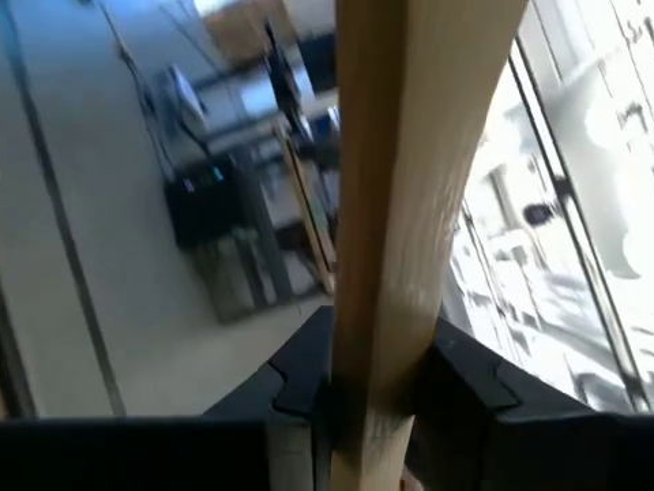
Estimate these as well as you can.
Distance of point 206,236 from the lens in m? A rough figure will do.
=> approx. 2.9 m
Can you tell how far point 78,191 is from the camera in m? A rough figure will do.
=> approx. 2.1 m
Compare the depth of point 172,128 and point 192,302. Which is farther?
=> point 172,128
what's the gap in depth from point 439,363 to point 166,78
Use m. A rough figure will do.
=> approx. 3.2 m
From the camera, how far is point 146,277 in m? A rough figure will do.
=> approx. 2.4 m
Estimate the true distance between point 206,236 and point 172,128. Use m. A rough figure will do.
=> approx. 1.0 m
